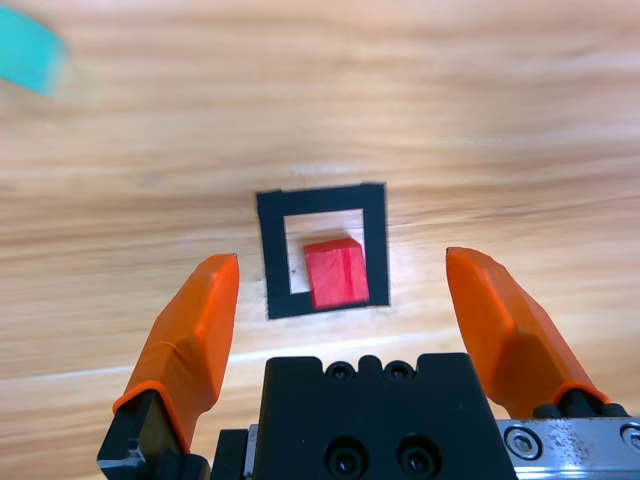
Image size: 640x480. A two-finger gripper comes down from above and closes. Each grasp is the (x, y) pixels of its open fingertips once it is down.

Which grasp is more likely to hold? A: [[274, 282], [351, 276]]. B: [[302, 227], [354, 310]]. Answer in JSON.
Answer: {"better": "B", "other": "finger_hits_object"}

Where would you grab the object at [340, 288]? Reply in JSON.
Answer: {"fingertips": [[293, 273], [372, 261]]}

